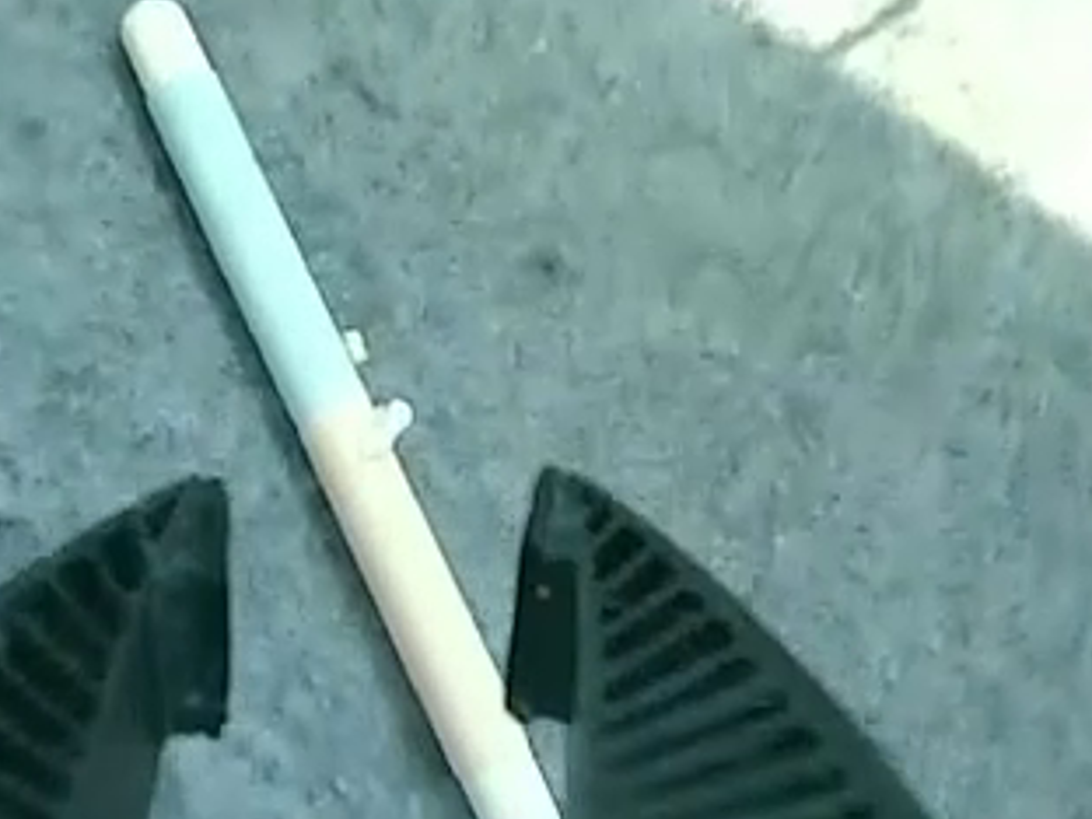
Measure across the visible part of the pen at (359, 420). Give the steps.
Actual span ≈ 1.8 cm
Edge pixels: (304, 446), (405, 399)
Span in the image = sqrt((405 - 304)^2 + (446 - 399)^2) = 111 px
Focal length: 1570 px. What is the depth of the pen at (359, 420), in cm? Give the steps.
Depth = focal length * actual span / span in the image = 1570 * 1.8 / 111 = 25.5 cm
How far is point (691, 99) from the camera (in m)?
0.267
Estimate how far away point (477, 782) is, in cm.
23.1
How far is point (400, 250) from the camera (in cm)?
25.4
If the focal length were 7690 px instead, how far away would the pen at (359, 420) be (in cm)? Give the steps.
Depth = focal length * actual span / span in the image = 7690 * 1.8 / 111 = 124.7 cm
